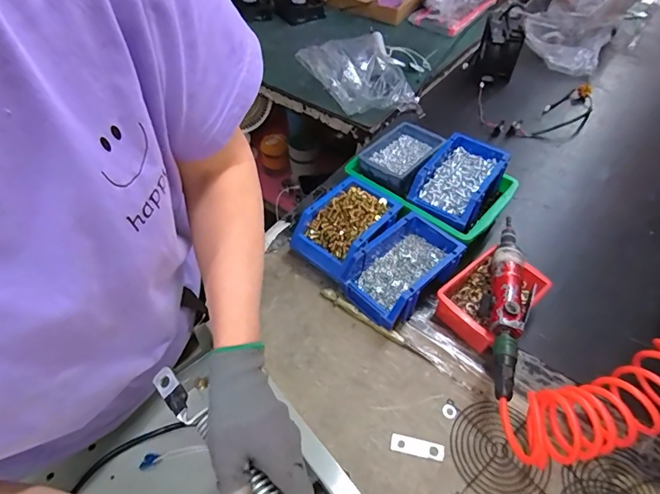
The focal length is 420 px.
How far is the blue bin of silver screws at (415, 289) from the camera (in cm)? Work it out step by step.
Endpoints: (359, 310), (440, 230)
Physical span ≈ 16.6 cm
Span in the image = √((440 − 359)² + (310 − 230)²) = 114 px
Distance = focal length × physical span / span in the image = 420 × 16.6 / 114 = 61.2 cm
